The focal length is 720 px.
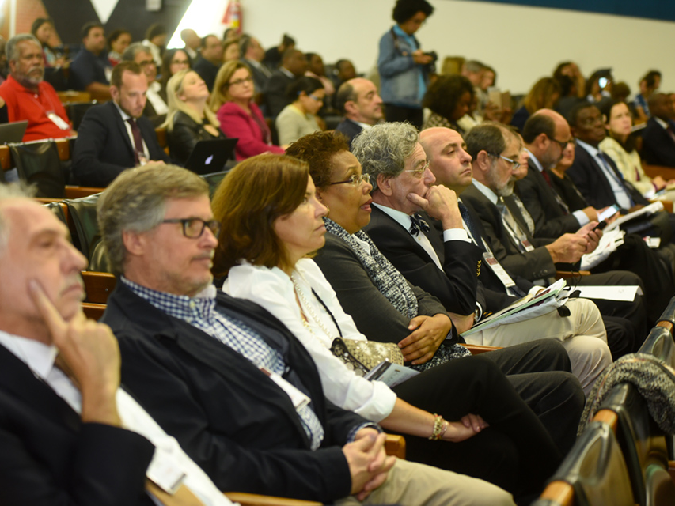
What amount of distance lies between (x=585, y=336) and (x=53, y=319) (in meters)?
1.99

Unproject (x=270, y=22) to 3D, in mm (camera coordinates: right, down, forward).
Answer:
(-1186, -4067, 12601)

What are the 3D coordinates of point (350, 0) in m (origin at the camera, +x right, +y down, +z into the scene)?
(0.22, -4.34, 12.28)

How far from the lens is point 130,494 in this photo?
3.45ft

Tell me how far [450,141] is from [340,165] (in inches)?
35.5

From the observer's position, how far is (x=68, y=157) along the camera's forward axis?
3935mm

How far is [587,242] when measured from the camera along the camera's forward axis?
332 centimetres

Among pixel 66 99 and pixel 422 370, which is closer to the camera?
pixel 422 370

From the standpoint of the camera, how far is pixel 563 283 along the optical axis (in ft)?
8.30

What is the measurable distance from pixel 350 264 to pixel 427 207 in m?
0.54

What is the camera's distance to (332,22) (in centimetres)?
1241

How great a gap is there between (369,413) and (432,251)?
107 centimetres

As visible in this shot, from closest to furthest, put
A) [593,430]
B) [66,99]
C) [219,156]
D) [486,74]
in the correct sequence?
[593,430]
[219,156]
[66,99]
[486,74]

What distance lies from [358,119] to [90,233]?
288 centimetres

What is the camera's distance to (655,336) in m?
1.84

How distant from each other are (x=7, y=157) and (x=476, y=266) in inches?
88.6

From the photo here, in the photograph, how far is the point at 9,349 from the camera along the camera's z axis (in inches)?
42.2

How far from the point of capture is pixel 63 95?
6712 mm

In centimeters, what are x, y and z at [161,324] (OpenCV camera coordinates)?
(-33, 14, 135)

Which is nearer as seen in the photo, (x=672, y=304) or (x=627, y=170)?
(x=672, y=304)

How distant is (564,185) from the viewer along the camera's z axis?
4.61 metres

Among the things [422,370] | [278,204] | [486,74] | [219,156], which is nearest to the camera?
[278,204]
